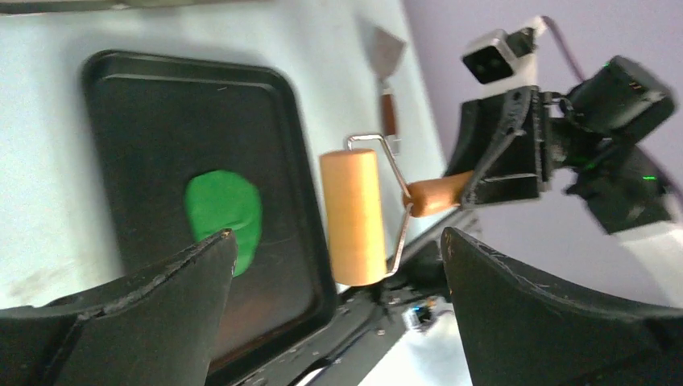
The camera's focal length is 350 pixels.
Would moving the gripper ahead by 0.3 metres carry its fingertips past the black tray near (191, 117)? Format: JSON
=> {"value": true}
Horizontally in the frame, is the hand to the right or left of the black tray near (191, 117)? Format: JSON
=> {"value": "right"}
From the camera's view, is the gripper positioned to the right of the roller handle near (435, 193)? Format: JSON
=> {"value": false}
